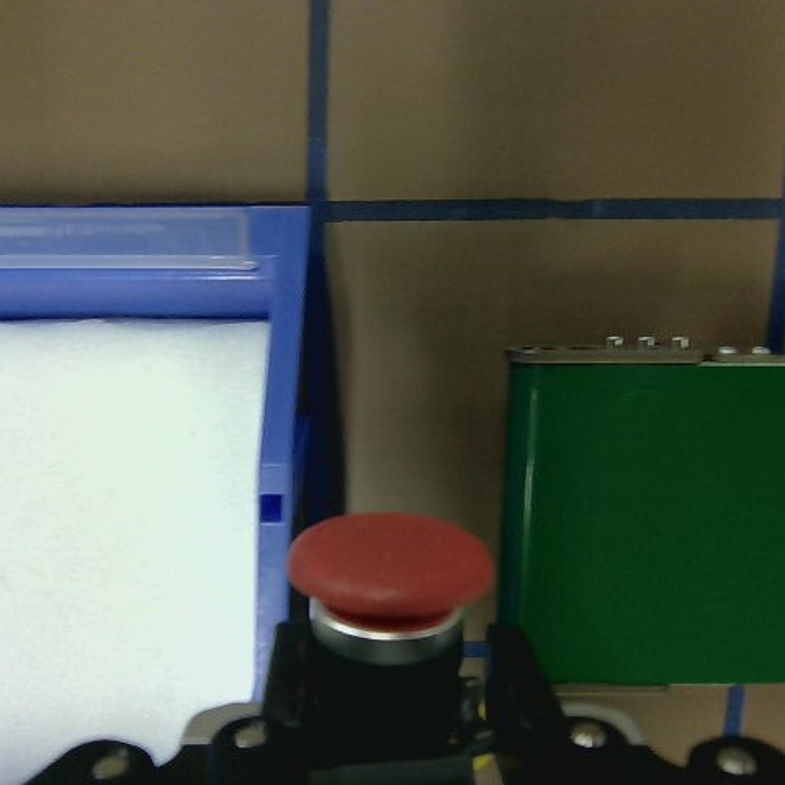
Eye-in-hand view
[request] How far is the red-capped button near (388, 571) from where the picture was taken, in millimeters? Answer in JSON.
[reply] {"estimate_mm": 135}
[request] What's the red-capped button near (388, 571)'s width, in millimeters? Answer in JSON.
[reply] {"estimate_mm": 37}
